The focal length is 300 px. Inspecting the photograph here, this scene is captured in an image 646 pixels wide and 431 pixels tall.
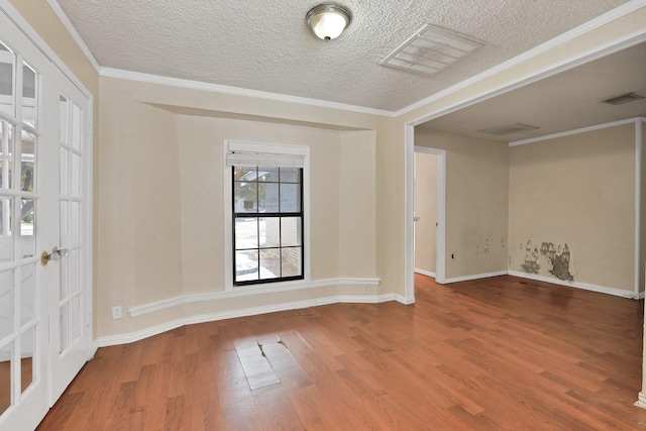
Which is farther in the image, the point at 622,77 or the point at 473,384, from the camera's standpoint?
the point at 622,77

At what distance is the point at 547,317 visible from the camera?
11.3 feet

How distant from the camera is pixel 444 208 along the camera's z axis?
500 cm

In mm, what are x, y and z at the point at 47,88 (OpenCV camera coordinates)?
(-1650, -763, 1771)

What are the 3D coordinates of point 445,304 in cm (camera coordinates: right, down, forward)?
(163, 118, 393)

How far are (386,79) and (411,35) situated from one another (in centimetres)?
74

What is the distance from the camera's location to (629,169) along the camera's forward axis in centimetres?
423

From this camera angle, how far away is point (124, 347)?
266cm

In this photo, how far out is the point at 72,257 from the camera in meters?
2.21

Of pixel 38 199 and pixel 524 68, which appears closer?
pixel 38 199

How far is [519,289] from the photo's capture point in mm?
4648

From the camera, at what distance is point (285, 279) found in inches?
147

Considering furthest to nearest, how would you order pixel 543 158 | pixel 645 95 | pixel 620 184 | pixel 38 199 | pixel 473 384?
pixel 543 158
pixel 620 184
pixel 645 95
pixel 473 384
pixel 38 199

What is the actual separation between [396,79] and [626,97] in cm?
271

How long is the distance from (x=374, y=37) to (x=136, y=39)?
1.83 meters

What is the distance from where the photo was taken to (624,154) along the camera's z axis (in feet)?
14.0

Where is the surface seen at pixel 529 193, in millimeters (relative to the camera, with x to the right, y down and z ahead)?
(3768, -405, 5391)

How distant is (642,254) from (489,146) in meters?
2.65

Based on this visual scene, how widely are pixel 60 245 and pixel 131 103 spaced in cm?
148

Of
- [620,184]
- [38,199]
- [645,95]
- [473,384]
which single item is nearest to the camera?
[38,199]

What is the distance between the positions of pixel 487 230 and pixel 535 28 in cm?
396

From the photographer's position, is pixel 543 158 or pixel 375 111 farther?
pixel 543 158

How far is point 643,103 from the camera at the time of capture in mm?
3580
